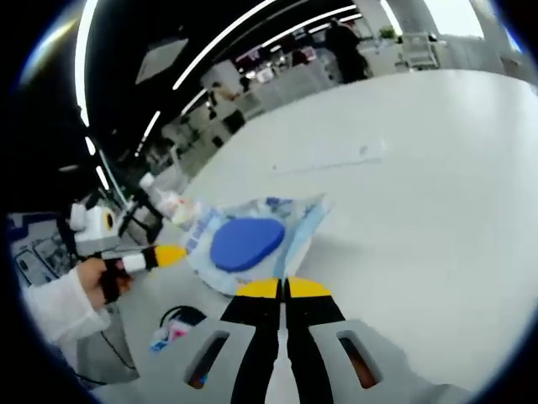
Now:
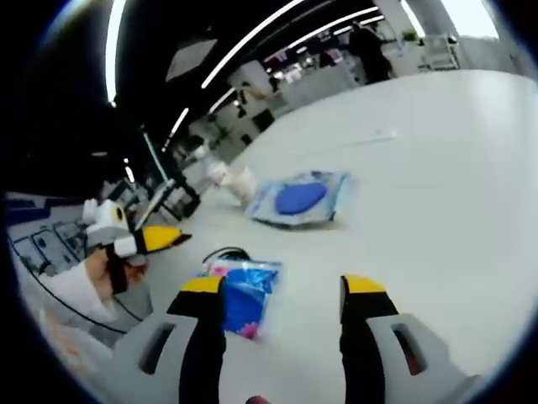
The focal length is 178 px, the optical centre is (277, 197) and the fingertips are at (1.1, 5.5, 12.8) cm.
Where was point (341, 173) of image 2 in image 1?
[307, 203]
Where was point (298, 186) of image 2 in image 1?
[247, 221]
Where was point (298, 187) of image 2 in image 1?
[247, 223]
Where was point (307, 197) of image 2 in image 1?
[255, 244]
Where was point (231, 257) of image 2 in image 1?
[185, 319]
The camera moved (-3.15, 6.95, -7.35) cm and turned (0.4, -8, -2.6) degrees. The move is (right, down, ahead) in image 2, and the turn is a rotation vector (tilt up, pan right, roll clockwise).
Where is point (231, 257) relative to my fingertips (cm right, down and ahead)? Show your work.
Match in image 1: (185, 319)
Lens distortion: too large to triangulate
Depth by eye ≈ 27.5 cm
Right of the camera ≈ -7.6 cm
Down from the camera ≈ 9.9 cm
From the fingertips = (right, down, depth) - fingertips = (-7.6, 9.9, 27.5) - (1.1, 5.5, 12.8) = (-8.7, 4.4, 14.7) cm
If I closed now, would that point be between the fingertips? no
